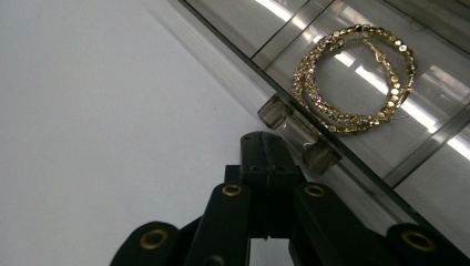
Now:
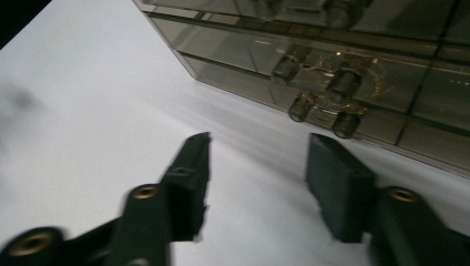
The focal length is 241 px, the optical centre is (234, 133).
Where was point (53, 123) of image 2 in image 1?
out of view
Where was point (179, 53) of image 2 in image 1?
out of view
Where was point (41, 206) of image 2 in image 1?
[25, 41]
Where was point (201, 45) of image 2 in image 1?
out of view
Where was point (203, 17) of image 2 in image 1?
out of view
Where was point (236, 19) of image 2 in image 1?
moved
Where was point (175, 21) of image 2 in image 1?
out of view
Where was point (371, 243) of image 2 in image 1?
on the gripper
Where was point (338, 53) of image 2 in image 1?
moved
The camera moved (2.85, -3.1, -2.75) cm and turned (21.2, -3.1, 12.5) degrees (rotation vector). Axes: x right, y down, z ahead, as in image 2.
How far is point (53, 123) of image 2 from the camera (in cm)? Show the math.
Match in image 1: out of view, so can't triangulate
Estimated depth ≈ 25.9 cm
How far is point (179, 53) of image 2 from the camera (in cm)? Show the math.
Match in image 1: out of view, so can't triangulate
Estimated depth ≈ 17.3 cm
